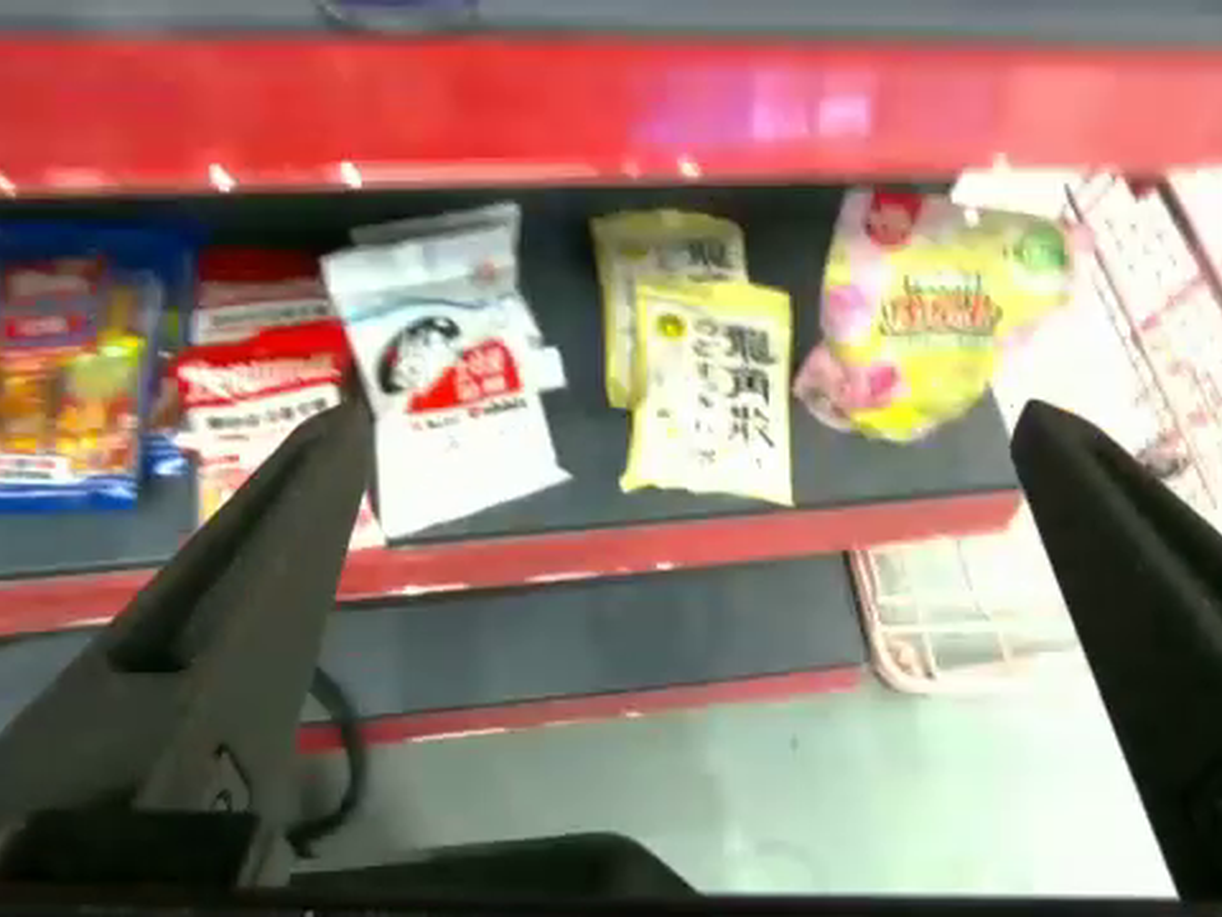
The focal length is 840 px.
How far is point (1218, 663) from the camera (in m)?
0.076
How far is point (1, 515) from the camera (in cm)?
57.5
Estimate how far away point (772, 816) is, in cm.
103.6
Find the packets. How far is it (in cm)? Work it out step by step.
Pixel: (436, 357)
Endpoints: (366, 387), (545, 348)
Apparent size = √((545 - 366)² + (387 - 348)²) = 183 px
Actual size ≈ 13.6 cm
Distance from the camera = focal length × actual size / apparent size = 840 × 13.6 / 183 = 62.4 cm
